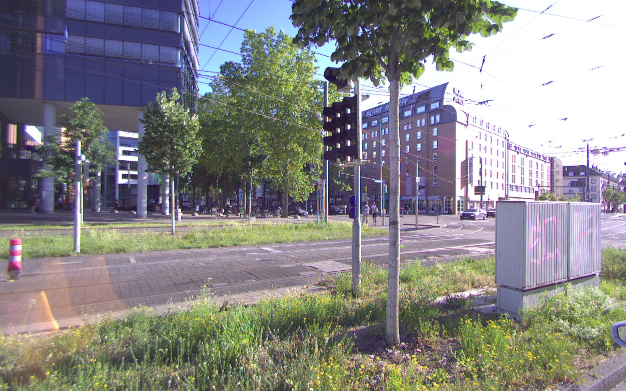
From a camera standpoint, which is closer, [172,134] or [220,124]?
[172,134]

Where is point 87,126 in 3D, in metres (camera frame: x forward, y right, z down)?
(21.10, -14.98, -4.48)

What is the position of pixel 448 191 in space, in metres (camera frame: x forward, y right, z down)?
(69.64, 28.76, -1.26)

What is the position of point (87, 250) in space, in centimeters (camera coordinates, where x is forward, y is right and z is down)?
(1020, -724, 160)

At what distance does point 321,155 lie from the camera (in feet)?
20.2

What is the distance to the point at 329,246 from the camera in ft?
38.8

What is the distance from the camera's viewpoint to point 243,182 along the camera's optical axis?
4856 cm

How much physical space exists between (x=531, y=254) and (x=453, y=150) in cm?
7075

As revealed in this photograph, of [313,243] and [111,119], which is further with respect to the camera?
[111,119]

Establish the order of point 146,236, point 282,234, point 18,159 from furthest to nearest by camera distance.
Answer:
point 18,159, point 282,234, point 146,236

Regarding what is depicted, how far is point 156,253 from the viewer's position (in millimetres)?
9821

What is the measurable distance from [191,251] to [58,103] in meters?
28.8

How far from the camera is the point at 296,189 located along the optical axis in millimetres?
40767

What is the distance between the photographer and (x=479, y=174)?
67.8 metres

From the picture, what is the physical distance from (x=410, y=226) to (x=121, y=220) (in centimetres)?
2123

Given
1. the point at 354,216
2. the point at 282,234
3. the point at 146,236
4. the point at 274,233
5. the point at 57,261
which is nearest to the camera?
the point at 354,216

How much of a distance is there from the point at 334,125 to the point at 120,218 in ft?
89.5

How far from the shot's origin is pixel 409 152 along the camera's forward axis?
78.3 metres

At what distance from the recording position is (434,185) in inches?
2853

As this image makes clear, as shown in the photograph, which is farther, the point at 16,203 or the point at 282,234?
the point at 16,203

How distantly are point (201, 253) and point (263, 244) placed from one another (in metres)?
2.80

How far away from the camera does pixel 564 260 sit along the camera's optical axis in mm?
4599

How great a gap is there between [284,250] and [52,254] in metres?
6.90
